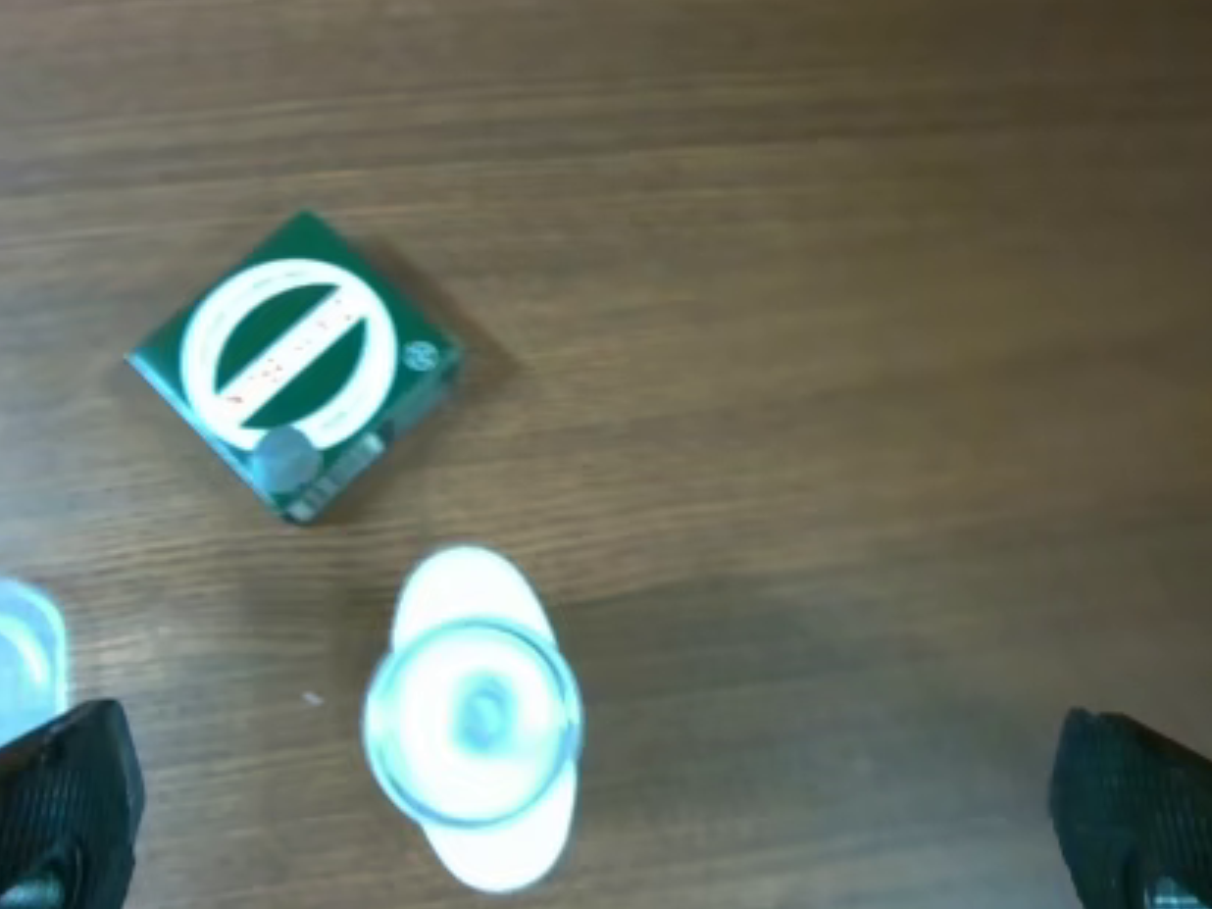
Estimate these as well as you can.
To fit around the green box, the fingers should spread 6.3 centimeters.
Measured from the camera, the green box is 25.7 centimeters away.
